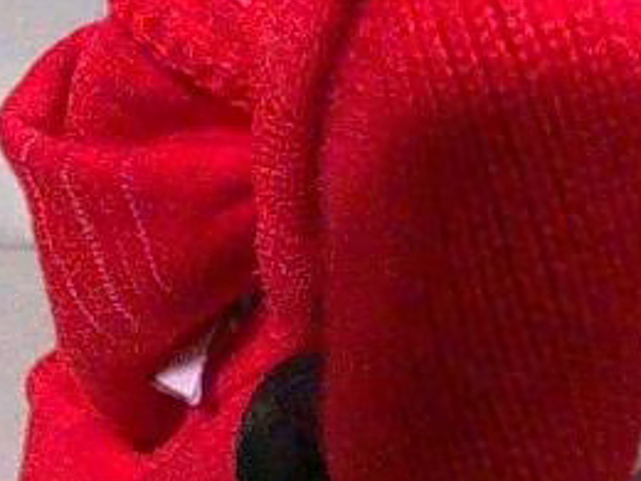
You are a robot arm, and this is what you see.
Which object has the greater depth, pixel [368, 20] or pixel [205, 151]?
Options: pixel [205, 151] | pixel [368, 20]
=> pixel [205, 151]
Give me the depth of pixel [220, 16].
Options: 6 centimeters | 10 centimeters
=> 10 centimeters
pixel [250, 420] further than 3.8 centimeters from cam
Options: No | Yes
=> Yes
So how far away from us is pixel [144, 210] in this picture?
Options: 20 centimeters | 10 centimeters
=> 10 centimeters
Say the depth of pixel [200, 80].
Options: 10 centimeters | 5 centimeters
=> 10 centimeters
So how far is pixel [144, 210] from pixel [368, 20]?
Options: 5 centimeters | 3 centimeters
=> 5 centimeters
